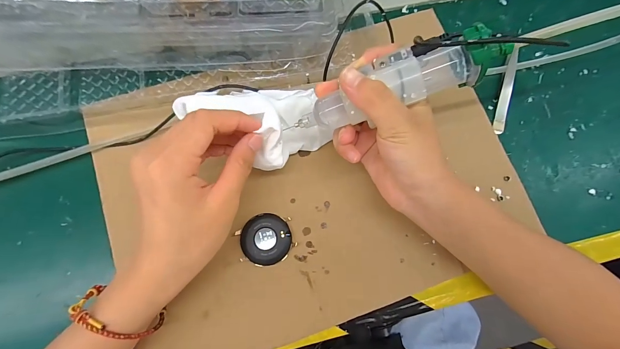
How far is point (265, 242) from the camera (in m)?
0.245
